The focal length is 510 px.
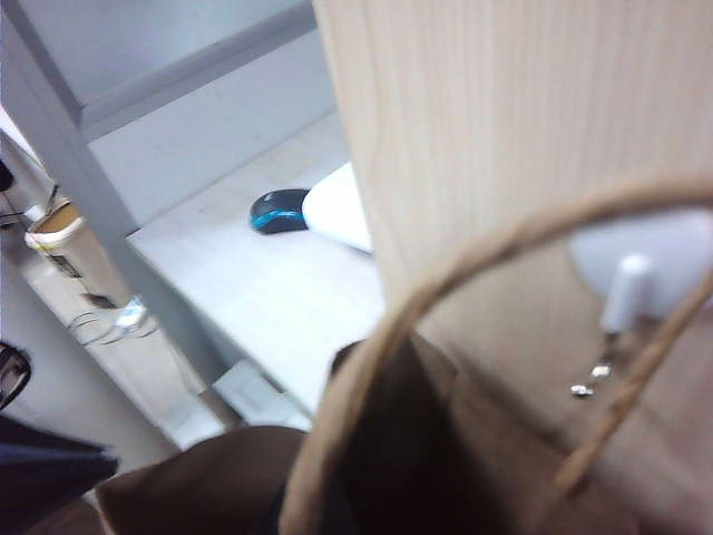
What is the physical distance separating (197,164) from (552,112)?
25.99 inches

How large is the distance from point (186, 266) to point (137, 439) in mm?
427

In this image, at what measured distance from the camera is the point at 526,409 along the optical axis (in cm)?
17.8

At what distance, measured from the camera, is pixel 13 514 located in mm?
221

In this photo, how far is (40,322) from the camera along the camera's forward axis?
2.268 ft

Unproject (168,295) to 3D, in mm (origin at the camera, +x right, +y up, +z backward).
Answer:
(-285, -44, -745)

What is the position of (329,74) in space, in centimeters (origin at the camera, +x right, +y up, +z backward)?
(-5.2, 29.5, -78.1)

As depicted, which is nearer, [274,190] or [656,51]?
[656,51]

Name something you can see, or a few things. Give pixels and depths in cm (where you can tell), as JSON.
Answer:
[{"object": "handle", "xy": [446, 290]}, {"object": "board", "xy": [500, 112], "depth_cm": 10.8}, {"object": "hook", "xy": [647, 269], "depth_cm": 10.1}]

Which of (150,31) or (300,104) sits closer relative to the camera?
(150,31)

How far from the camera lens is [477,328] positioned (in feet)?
0.56

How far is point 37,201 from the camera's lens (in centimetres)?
195.6

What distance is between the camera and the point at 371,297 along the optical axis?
0.49 metres

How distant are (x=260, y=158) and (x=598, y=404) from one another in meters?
0.67

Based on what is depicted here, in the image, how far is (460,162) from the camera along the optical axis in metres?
0.13

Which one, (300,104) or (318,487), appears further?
(300,104)

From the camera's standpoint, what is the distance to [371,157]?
0.15 metres

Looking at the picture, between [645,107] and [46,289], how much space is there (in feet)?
7.72
